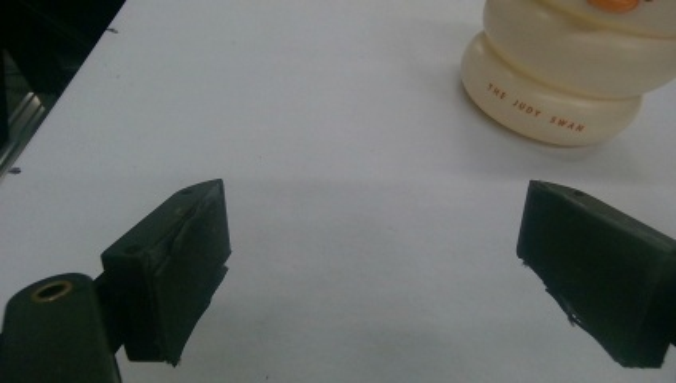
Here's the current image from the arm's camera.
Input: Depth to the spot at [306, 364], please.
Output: 11.3 cm.
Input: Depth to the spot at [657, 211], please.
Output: 17.8 cm.
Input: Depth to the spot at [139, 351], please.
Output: 6.2 cm.
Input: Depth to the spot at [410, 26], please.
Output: 28.8 cm.
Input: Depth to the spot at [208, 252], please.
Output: 8.0 cm.
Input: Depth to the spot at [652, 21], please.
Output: 13.9 cm.
